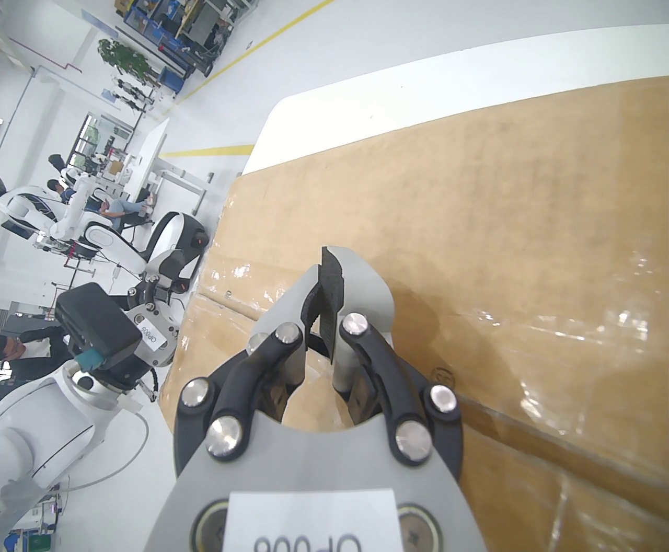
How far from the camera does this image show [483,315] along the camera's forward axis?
0.303 ft

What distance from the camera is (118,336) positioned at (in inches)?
7.72

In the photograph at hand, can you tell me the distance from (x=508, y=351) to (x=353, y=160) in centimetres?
12.8

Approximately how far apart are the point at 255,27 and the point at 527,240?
4.78 meters

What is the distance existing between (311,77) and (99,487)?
13.672 feet

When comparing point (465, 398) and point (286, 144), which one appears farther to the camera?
point (286, 144)

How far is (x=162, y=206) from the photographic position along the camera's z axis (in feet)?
11.53

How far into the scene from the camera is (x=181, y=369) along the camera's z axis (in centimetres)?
22.2

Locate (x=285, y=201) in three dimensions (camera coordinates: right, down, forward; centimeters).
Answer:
(-3.1, -4.8, 18.9)

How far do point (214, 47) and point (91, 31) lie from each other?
8.790 feet

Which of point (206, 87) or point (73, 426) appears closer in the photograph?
point (73, 426)

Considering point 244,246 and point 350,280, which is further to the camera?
point 244,246

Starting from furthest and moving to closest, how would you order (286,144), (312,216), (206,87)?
(206,87) → (286,144) → (312,216)

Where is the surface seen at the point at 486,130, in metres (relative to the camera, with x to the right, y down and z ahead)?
(0.073, -0.061, 0.107)

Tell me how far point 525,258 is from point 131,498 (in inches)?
113.81

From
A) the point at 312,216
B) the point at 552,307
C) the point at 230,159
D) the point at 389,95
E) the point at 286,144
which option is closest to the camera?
the point at 552,307

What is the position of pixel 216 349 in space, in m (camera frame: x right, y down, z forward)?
(-0.086, 0.066, 0.195)

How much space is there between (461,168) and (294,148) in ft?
1.60

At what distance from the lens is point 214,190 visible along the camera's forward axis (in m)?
2.40

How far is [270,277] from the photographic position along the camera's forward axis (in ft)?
0.58

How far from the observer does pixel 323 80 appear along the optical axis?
5.905 feet

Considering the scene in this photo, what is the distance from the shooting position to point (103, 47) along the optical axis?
430.4cm

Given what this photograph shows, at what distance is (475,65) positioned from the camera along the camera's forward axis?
31.8cm
